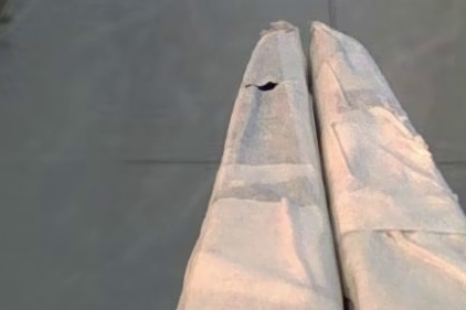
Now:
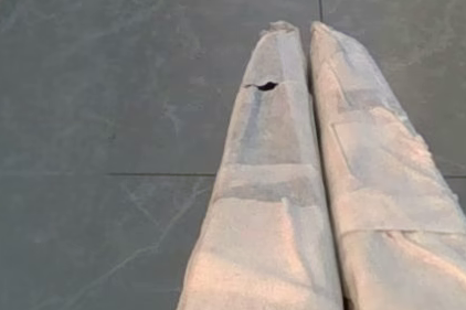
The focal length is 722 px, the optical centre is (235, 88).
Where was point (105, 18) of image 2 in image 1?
[118, 10]
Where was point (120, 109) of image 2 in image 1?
[135, 99]
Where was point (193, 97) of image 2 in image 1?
[206, 87]
